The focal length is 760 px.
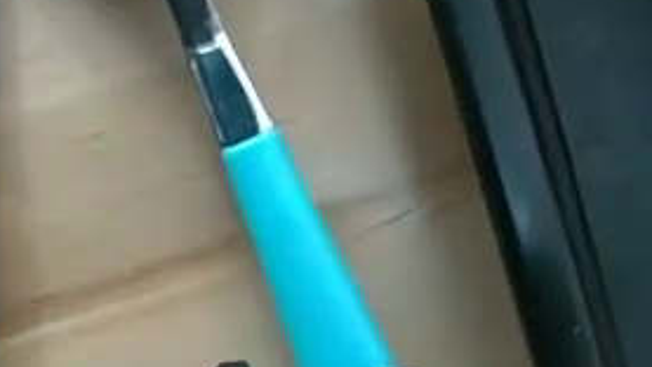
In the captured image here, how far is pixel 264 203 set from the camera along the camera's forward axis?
0.125 metres

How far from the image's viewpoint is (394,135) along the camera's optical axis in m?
0.137

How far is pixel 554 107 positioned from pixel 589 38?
0.013m

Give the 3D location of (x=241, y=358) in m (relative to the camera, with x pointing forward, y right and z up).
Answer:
(0.132, -0.015, -0.031)

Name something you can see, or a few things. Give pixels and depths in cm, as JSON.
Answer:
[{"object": "teal-handled spoon", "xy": [295, 281], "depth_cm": 12.5}]

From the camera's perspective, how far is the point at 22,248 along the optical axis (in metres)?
0.125

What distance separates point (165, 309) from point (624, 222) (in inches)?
3.28

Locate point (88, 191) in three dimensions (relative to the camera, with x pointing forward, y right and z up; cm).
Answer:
(12.7, -4.1, -0.1)

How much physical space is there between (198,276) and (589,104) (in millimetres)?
75

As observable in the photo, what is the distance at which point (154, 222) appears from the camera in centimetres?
12.9

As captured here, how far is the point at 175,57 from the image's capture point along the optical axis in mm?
130

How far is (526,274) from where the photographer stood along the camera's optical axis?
13.6 centimetres

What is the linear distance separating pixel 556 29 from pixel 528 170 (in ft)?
0.083

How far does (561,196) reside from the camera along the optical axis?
138 mm

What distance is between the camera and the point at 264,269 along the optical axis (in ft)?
0.416
